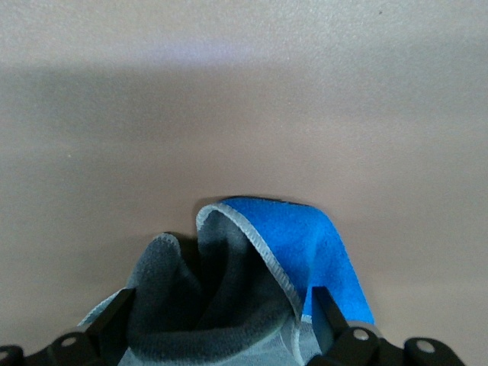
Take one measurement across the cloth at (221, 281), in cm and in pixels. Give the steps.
Actual size ≈ 12.4 cm
Opposite edges: (127, 281), (357, 281)
Size in the image = 357 − 127 = 230 px
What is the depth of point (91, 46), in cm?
12.7
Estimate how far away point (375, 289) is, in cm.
19.2
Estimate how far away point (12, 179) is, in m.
0.15
